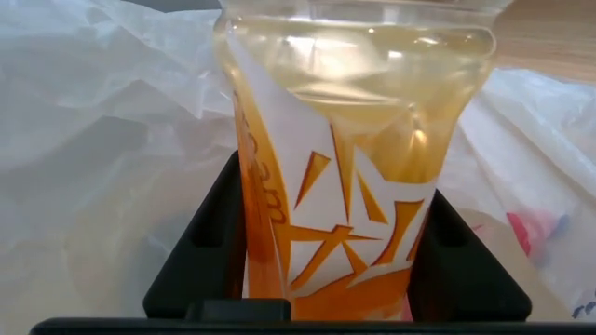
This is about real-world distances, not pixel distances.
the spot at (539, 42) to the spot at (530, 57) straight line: 1.4 centimeters
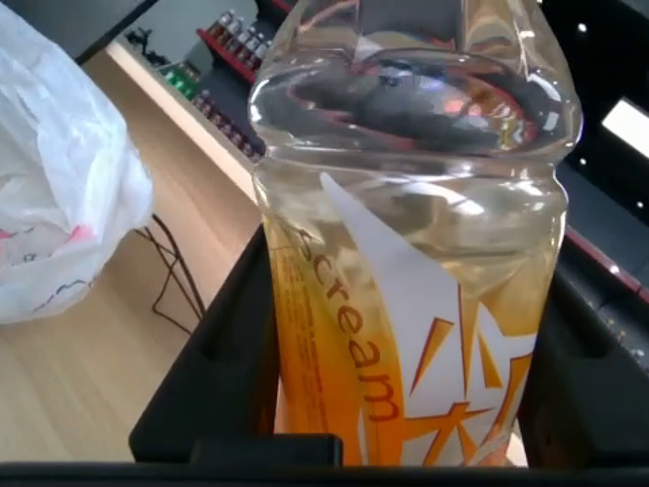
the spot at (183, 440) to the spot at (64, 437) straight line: 26.8 centimeters
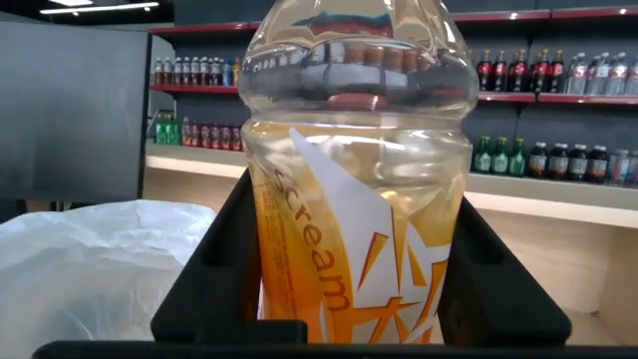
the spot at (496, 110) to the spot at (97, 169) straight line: 177.8 centimeters
